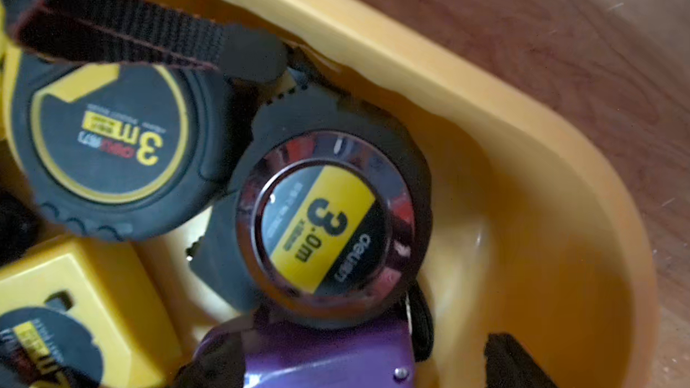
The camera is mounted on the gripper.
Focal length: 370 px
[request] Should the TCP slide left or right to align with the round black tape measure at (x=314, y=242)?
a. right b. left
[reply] b.
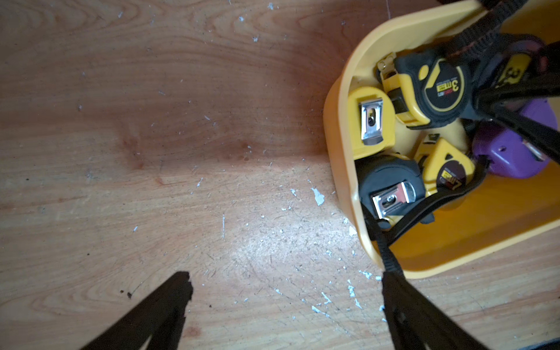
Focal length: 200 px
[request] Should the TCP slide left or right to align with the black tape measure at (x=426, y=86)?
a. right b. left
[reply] a.
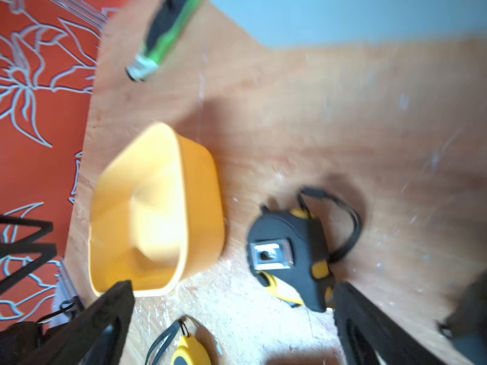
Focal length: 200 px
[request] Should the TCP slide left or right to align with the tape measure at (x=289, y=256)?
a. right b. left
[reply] a.
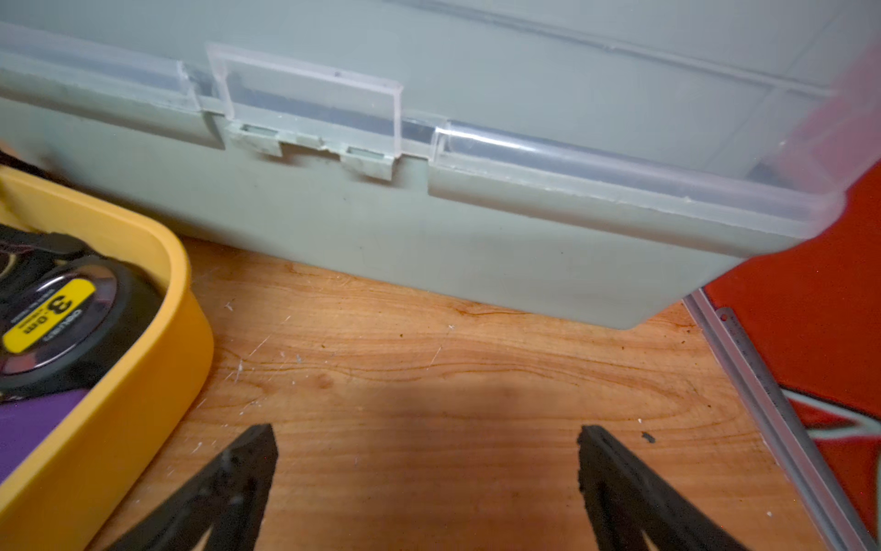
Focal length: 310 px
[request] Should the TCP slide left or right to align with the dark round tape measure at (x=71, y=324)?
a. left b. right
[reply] a.
